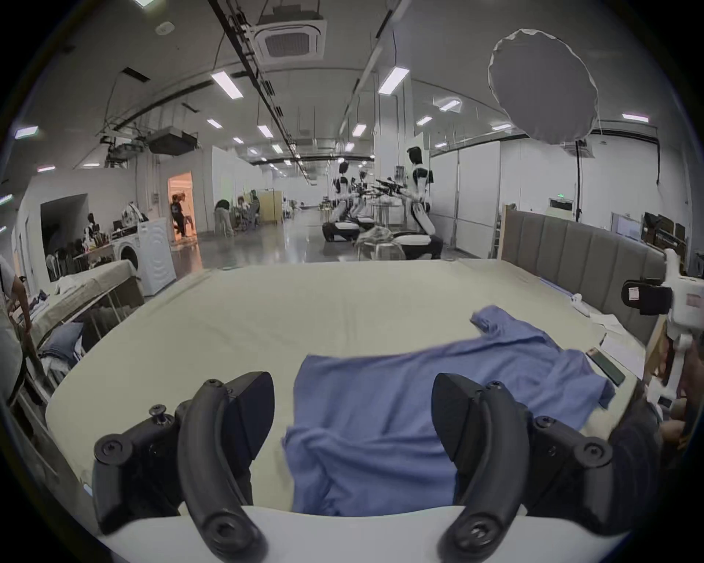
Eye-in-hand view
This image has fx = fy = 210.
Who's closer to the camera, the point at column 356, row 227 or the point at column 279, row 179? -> point at column 356, row 227
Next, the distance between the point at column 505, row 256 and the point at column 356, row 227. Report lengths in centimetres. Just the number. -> 311
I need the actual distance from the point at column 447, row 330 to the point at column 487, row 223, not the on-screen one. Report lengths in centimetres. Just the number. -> 282
